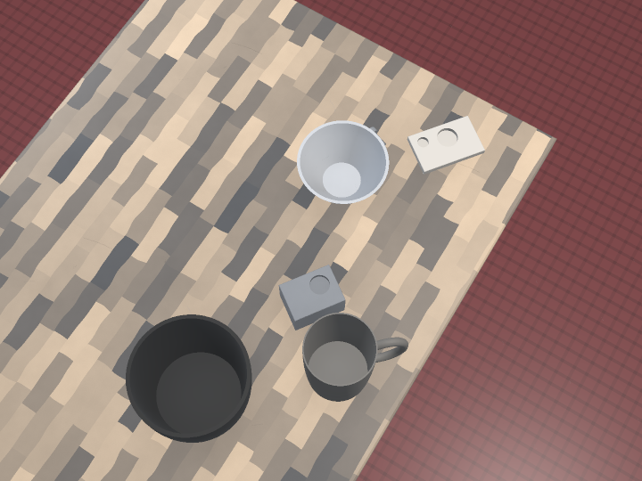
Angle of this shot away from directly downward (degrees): 21
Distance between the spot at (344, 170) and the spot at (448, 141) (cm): 13.9
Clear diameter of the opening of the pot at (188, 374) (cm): 12.3
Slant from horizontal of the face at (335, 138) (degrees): 63
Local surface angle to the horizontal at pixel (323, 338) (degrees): 86
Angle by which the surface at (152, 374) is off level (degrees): 77
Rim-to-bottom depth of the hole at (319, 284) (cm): 0.6
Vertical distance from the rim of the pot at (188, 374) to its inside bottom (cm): 9.7
